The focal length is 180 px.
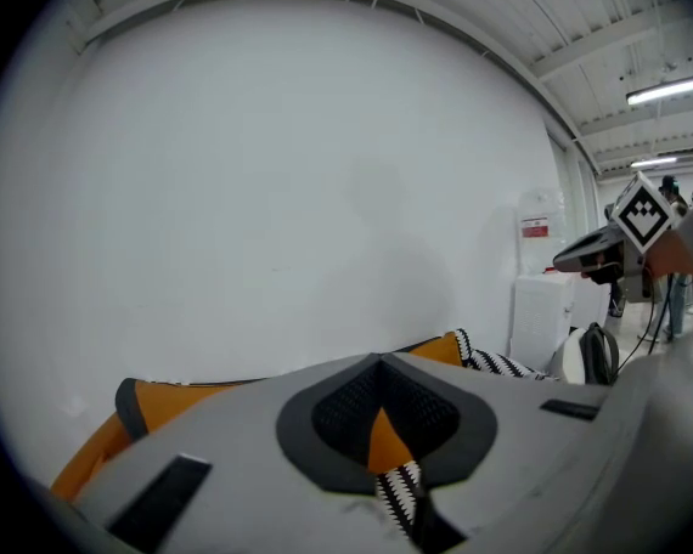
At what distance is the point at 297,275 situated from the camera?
549 mm

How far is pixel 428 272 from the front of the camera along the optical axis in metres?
0.65

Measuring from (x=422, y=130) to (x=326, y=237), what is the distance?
59.9 centimetres

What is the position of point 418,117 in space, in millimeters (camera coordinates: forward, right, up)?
(564, 286, 667)

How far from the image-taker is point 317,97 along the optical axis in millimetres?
479

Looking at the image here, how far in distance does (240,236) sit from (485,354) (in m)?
0.99

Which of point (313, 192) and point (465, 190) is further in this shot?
point (465, 190)

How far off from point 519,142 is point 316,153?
1382 millimetres

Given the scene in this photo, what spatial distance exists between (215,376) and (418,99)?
1.34m

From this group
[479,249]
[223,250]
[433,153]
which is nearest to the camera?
[223,250]

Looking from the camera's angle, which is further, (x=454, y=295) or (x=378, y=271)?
(x=454, y=295)

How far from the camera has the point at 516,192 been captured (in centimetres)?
73.7

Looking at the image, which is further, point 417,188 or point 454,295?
point 454,295

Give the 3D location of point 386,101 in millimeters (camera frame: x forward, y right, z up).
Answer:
(528, 137, 692)

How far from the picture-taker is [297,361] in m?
0.58

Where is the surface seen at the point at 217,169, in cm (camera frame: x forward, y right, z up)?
(45.5, -40.6, 31.9)

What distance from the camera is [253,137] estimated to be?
463 mm

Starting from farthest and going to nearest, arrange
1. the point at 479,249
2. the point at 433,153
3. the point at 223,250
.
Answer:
the point at 479,249 > the point at 433,153 > the point at 223,250

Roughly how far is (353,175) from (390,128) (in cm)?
26.6

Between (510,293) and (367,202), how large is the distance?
93.5 centimetres

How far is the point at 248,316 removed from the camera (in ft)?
1.75

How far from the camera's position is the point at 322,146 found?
20.16 inches

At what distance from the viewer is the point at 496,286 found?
2.477 feet
